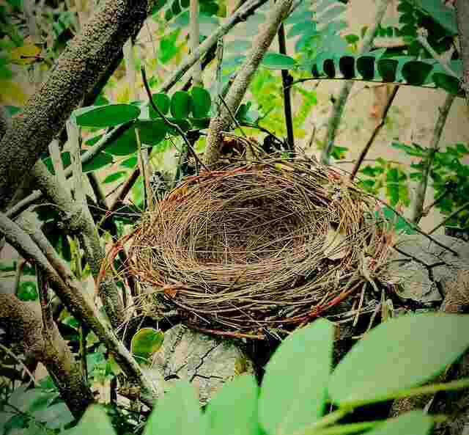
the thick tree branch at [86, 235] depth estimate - 300 mm.
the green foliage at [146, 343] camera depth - 270 mm.
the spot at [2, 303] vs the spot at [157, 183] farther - The spot at [157, 183].
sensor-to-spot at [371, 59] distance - 359 mm.
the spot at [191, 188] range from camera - 395 mm.
